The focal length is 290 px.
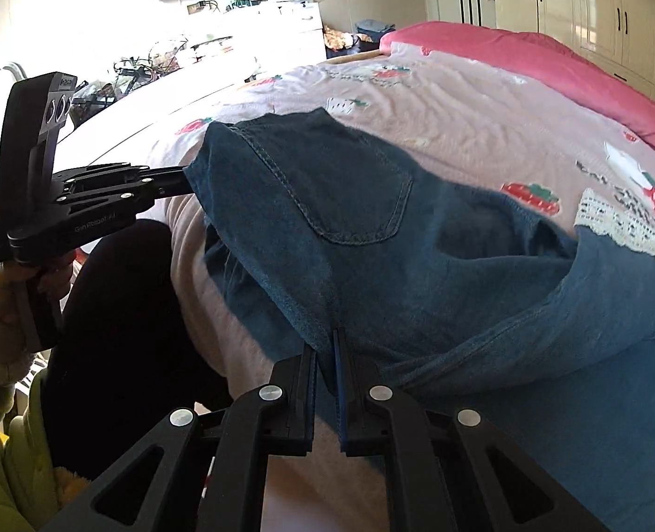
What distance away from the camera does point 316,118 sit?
19.2 centimetres

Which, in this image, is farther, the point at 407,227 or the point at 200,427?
the point at 407,227

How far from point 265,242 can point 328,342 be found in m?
0.058

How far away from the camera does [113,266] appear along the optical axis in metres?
0.218

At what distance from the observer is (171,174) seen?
173mm

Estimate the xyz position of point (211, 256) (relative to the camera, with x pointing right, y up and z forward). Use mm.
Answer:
(-88, 7, 206)

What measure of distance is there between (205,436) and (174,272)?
216 mm

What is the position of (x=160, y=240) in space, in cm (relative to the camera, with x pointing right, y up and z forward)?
(-17.6, 2.7, 26.5)

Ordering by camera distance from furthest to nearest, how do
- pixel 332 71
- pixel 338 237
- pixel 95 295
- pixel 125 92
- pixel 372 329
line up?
pixel 125 92 > pixel 332 71 > pixel 95 295 > pixel 338 237 > pixel 372 329

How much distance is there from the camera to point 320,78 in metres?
0.541

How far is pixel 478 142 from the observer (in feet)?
0.937

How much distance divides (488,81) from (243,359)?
663mm

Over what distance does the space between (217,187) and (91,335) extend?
168 millimetres

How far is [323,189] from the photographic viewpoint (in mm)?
155

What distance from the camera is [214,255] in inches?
8.04

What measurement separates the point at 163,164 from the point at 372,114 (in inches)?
12.50

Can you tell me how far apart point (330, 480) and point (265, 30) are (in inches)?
69.09

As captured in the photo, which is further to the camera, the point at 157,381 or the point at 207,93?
the point at 207,93

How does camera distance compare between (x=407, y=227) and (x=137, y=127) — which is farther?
(x=137, y=127)

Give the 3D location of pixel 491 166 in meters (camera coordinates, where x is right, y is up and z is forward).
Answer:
(0.171, 0.103, 0.251)

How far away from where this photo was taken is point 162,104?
101.3cm

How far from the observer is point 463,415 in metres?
0.062

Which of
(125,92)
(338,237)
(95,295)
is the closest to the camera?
(338,237)
